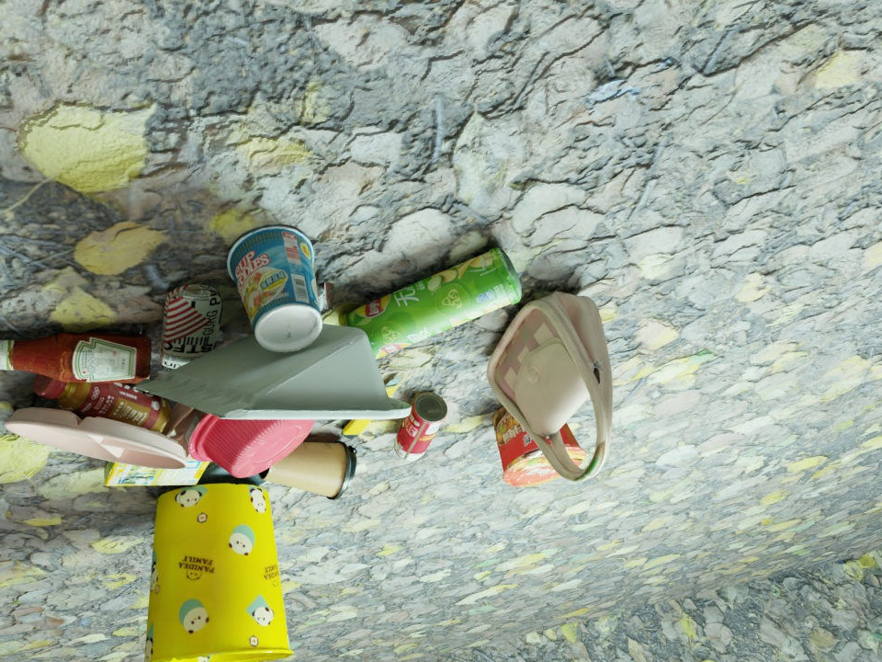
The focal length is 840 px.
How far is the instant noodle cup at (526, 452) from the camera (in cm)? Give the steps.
Edge pixels: (498, 450), (585, 450)
True size ≈ 14.1 cm
Size in the image = 585 - 498 = 87 px
Depth = focal length · true size / size in the image = 840 · 14.1 / 87 = 136.1 cm
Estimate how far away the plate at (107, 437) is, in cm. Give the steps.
Edge pixels: (8, 419), (187, 458)
True size ≈ 23.2 cm
Size in the image = √((187 - 8)² + (458 - 419)²) = 183 px
Depth = focal length · true size / size in the image = 840 · 23.2 / 183 = 106.5 cm
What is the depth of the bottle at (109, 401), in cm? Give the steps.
Edge pixels: (33, 385), (169, 414)
True size ≈ 17.2 cm
Size in the image = √((169 - 33)² + (414 - 385)²) = 139 px
Depth = focal length · true size / size in the image = 840 · 17.2 / 139 = 103.9 cm
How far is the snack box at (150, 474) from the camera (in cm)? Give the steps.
Edge pixels: (104, 475), (204, 471)
True size ≈ 14.8 cm
Size in the image = √((204 - 104)² + (475 - 471)²) = 100 px
Depth = focal length · true size / size in the image = 840 · 14.8 / 100 = 124.3 cm
